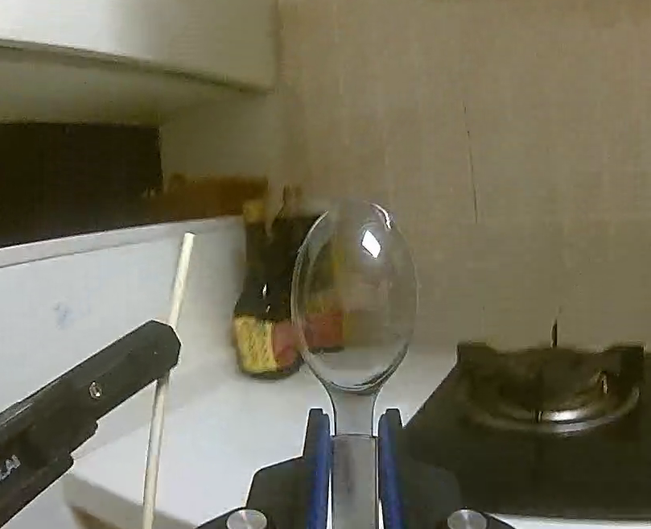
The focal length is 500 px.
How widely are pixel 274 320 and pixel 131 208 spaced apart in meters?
0.508

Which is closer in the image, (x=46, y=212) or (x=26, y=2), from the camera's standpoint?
(x=26, y=2)

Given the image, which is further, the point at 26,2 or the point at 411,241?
the point at 411,241

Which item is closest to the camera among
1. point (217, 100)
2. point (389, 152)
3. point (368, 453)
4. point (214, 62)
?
point (368, 453)

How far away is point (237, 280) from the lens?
815mm

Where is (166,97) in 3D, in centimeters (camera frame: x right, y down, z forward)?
(-30.4, -32.2, 88.0)

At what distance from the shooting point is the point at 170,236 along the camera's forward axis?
692 mm

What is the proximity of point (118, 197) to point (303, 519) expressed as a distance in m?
1.038

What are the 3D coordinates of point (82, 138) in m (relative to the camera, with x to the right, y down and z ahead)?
(-0.502, -0.269, 0.917)

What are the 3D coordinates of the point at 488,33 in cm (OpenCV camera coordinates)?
(27.0, -40.0, 75.0)

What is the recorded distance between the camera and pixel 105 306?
1.915 ft

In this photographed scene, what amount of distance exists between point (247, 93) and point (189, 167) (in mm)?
227

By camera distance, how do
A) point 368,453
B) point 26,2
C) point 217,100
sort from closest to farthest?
point 368,453
point 26,2
point 217,100

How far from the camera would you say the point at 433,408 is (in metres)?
0.547

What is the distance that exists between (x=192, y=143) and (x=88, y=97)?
0.316 metres

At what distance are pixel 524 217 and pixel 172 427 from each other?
2.041 feet

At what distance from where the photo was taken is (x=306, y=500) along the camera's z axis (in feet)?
0.290

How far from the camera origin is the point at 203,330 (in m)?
0.739

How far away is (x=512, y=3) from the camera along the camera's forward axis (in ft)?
2.367

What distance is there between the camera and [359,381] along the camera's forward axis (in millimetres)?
114

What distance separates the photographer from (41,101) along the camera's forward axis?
707 mm

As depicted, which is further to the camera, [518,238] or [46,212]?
[46,212]

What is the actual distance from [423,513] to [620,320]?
2.556 feet
